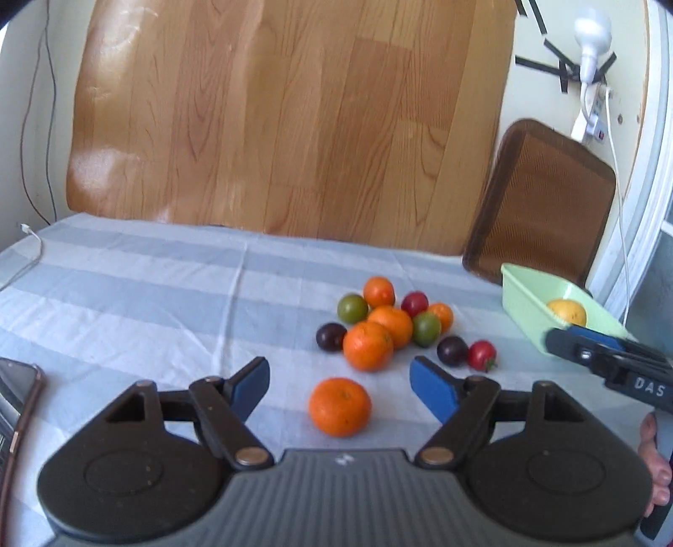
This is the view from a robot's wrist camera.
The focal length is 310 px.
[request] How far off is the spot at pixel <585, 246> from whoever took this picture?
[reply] It's about 57.0 centimeters away.
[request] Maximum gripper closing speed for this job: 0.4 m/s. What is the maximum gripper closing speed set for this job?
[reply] The maximum gripper closing speed is 0.4 m/s.
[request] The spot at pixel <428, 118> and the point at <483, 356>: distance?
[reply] Around 37.8 centimeters.
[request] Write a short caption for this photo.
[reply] Gripper over a table of colorful fruit
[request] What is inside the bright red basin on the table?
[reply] The basin is light green, not red, and it holds a yellowish round item.
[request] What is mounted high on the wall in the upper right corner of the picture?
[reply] A white light bulb
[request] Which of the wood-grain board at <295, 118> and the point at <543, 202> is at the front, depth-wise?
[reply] The wood-grain board.
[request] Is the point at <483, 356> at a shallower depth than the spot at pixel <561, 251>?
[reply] Yes
